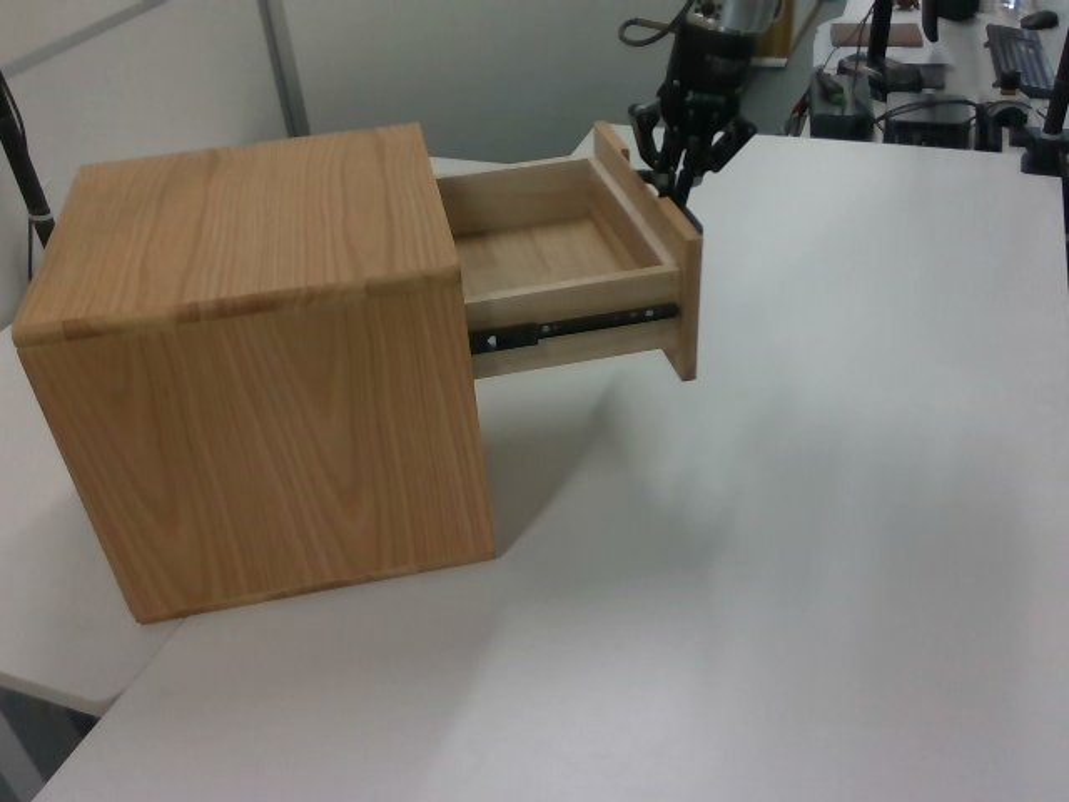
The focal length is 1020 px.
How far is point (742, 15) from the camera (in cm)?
90.3
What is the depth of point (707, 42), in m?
0.922
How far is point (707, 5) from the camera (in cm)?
90.2
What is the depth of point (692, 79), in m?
0.941
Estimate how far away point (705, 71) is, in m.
0.934
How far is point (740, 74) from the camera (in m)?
0.945
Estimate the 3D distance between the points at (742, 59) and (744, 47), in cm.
1.1
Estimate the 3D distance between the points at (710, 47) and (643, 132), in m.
0.099
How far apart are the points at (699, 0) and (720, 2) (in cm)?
2.1
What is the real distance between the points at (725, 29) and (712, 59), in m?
0.028
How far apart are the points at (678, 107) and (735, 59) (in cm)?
6.9
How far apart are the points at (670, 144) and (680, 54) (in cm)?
8.8
